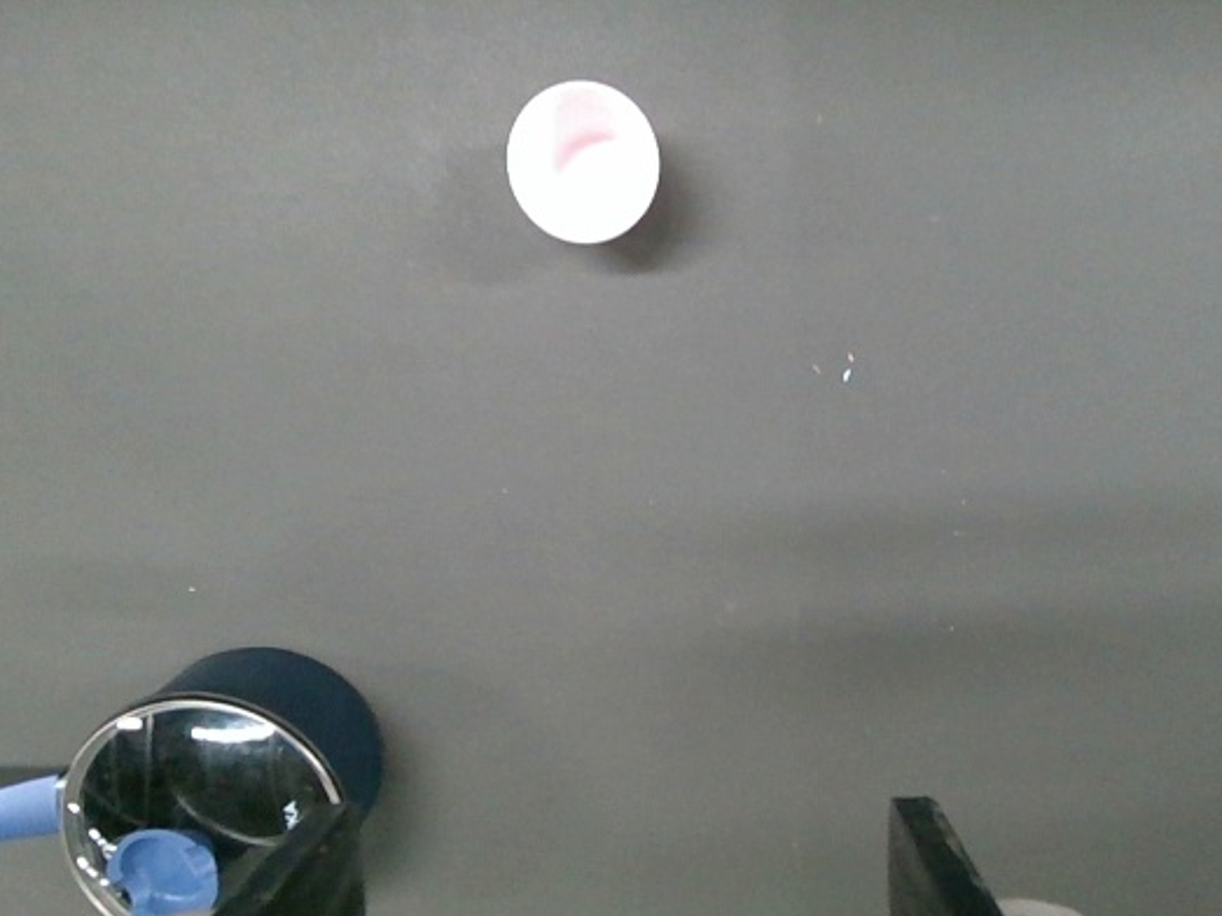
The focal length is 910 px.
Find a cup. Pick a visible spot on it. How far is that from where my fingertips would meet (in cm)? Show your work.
Where the fingertips would meet: at (628, 859), depth ≈ 16.4 cm
Cup: at (582, 162), depth ≈ 51.6 cm
Ahead = object depth - fingertip depth = 51.6 - 16.4 = 35.2 cm
Right of the fingertips ≈ -4.8 cm
Down from the fingertips ≈ -26.5 cm
Total distance = √(ahead² + right² + down²) = √(35.2² + (-4.8)² + (-26.5)²) = 44.3 cm
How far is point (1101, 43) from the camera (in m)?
0.507
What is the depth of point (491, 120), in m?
0.519
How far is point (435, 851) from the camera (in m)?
0.637
